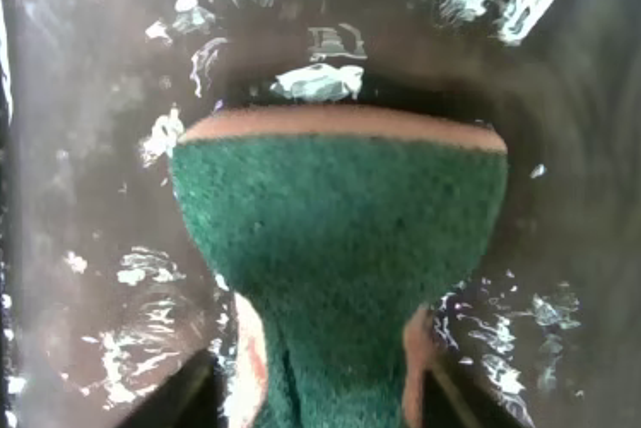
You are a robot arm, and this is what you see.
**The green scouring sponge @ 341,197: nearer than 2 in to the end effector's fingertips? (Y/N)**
Y

